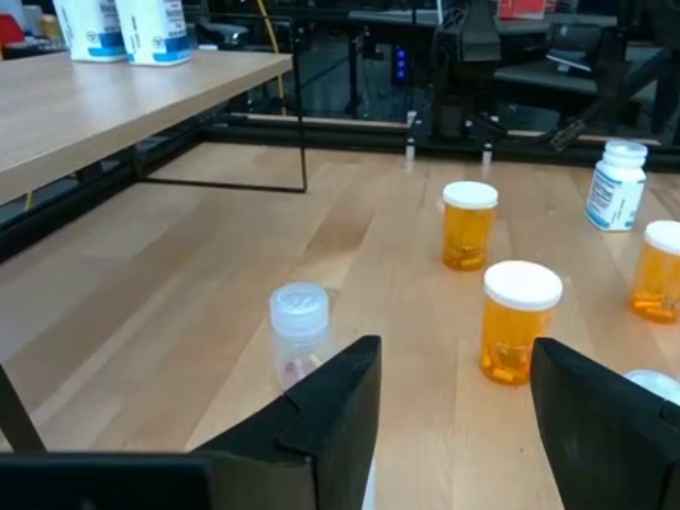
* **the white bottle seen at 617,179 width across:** 49 millimeters
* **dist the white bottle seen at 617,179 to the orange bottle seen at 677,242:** 162 millimeters
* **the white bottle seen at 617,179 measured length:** 90 millimeters
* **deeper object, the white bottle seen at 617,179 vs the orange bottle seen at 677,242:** The white bottle
